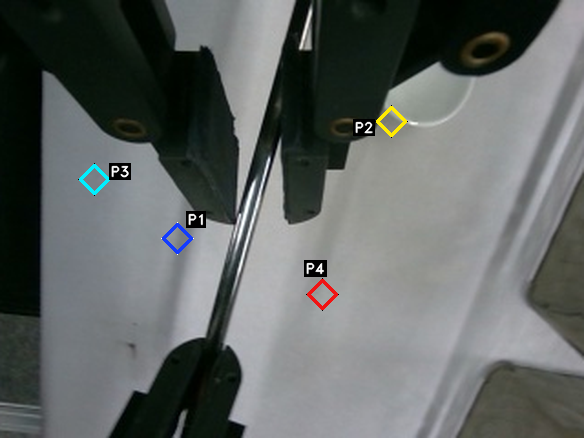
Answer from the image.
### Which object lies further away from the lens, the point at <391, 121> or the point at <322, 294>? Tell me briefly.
The farther one is the point at <322, 294>.

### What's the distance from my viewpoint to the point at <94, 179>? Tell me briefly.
The depth is 6.9 inches.

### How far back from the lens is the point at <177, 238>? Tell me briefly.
Roughly 7.3 inches from the viewpoint.

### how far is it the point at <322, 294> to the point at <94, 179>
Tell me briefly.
The distance is about 4.7 inches.

